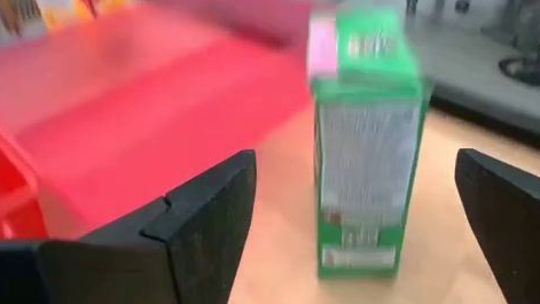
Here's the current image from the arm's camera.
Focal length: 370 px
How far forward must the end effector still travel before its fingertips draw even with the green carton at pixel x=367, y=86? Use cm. 2.8
